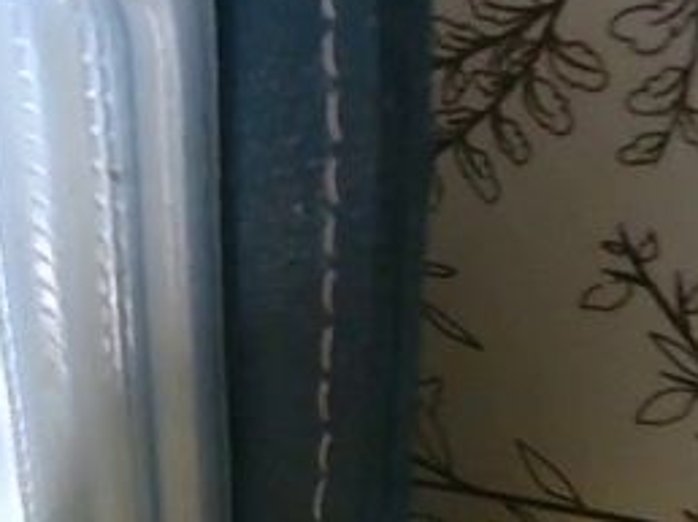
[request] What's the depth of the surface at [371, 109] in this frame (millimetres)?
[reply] About 62 millimetres from the camera.
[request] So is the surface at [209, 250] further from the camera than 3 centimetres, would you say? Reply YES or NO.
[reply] YES
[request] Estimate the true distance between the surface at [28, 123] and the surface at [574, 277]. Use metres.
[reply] I get 0.04 metres.
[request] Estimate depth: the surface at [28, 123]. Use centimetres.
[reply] Looks like 8 centimetres.
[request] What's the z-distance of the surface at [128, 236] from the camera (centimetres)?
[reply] Its depth is about 7 centimetres.
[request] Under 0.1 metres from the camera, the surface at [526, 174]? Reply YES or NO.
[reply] YES
